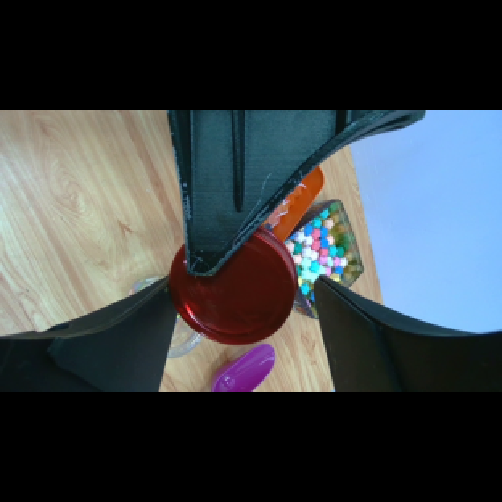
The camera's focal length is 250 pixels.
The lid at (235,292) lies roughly 3 centimetres from the fingertips.
